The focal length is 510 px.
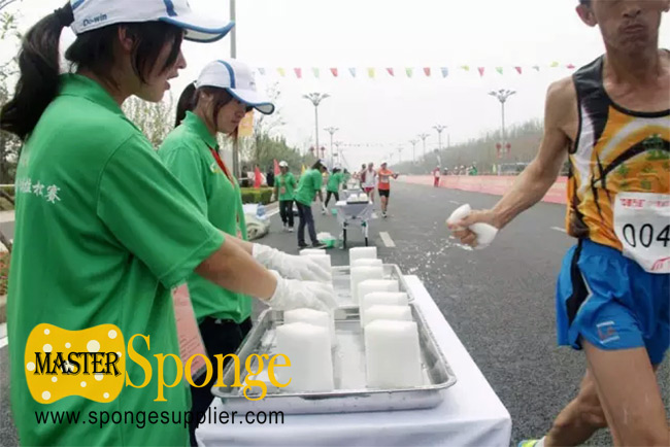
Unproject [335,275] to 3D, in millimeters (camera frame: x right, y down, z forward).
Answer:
(2, 247, 2441)

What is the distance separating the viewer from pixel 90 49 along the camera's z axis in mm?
1059

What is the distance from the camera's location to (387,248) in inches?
328

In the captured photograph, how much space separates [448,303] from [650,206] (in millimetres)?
3513

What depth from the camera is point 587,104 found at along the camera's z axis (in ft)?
4.99

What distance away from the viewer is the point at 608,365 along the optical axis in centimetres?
144

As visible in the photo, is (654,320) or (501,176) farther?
(501,176)

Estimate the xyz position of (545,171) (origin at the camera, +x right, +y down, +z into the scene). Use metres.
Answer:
(0.73, -0.18, 1.79)

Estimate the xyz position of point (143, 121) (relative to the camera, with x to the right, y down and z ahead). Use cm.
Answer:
(-694, -372, 1867)

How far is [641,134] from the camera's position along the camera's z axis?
143cm

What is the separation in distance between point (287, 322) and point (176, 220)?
0.50 m

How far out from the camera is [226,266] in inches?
43.6

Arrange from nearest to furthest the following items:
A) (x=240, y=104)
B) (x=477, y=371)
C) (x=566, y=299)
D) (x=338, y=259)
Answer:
1. (x=477, y=371)
2. (x=566, y=299)
3. (x=240, y=104)
4. (x=338, y=259)

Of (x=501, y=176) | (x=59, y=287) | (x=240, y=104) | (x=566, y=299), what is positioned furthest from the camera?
(x=501, y=176)

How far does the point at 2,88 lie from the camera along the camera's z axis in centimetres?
451

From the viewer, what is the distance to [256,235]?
9859mm

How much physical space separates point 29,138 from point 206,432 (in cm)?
70

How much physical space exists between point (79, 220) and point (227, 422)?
0.52m

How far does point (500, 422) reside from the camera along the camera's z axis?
3.51 feet

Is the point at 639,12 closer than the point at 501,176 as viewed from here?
Yes

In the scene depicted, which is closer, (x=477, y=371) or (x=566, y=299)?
(x=477, y=371)

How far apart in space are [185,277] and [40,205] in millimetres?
289

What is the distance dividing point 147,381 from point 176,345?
0.12 meters
